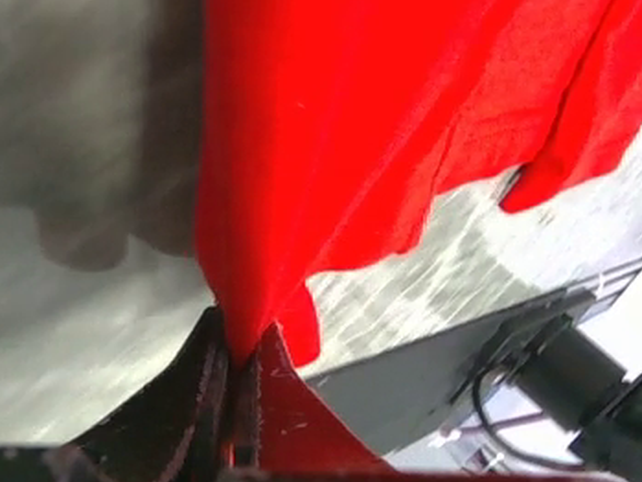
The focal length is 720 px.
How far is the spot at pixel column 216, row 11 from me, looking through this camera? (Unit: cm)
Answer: It's 11.6 cm away.
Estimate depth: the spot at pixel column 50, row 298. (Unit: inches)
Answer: 5.5 in.
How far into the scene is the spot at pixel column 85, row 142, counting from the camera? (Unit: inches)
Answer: I'd estimate 4.7 in.
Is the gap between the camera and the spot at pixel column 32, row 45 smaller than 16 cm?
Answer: yes
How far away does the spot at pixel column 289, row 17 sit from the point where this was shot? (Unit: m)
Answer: Somewhere near 0.118 m.
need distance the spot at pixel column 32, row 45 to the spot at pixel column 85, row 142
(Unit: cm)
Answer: Around 2.2 cm.
